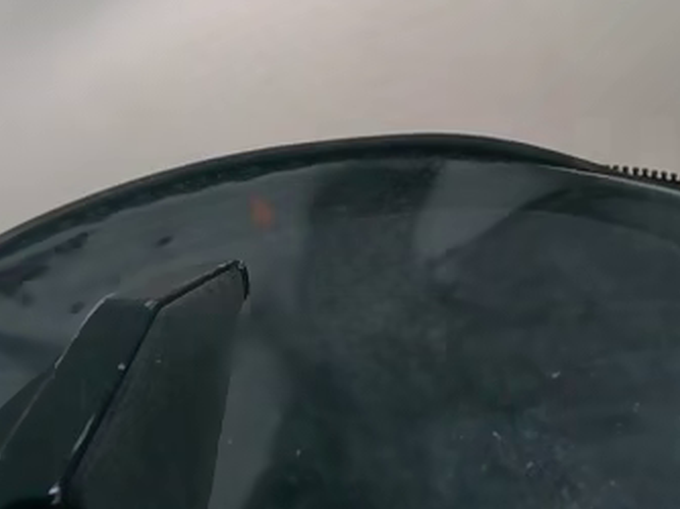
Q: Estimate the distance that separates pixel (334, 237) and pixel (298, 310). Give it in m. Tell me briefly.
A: Straight-line distance, pixel (334, 237) to pixel (298, 310): 0.015 m.
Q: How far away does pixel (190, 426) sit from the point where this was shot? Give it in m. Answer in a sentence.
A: The depth of pixel (190, 426) is 0.085 m.
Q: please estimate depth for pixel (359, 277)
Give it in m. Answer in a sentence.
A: From the viewpoint of this photo, pixel (359, 277) is 0.129 m away.
